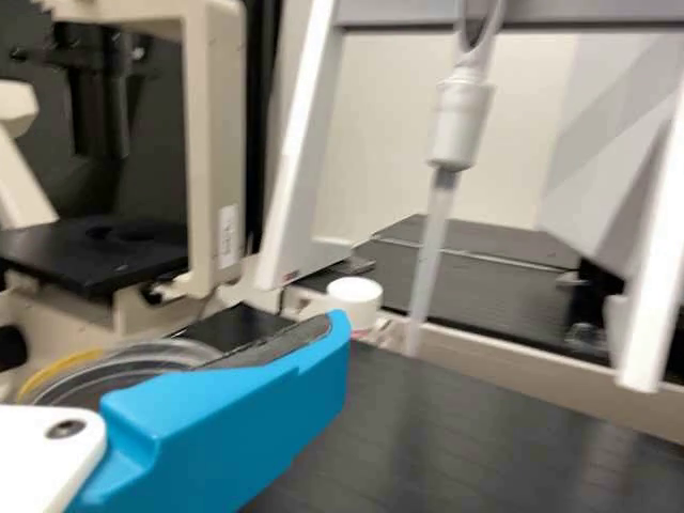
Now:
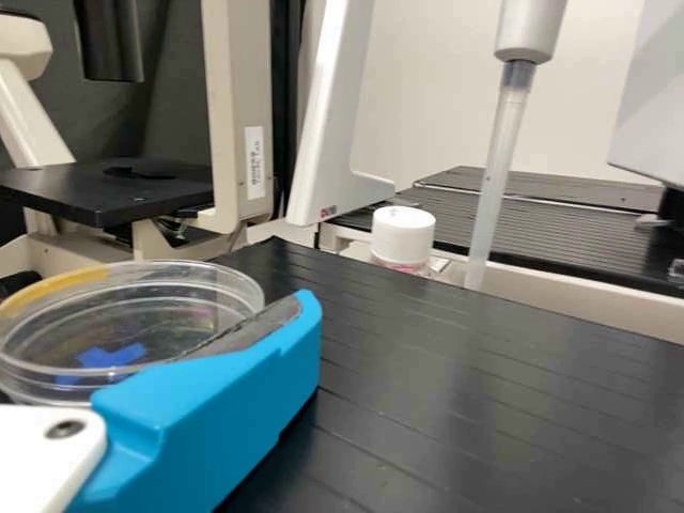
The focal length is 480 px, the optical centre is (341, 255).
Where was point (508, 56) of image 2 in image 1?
[438, 165]
